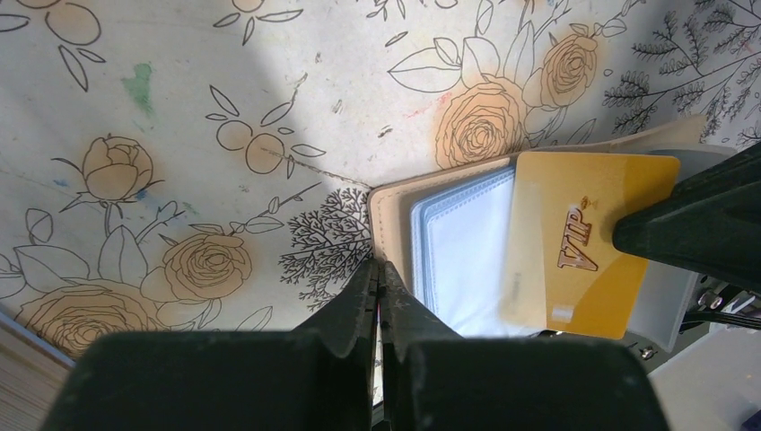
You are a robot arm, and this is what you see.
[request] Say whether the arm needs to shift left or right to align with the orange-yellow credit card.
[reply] right
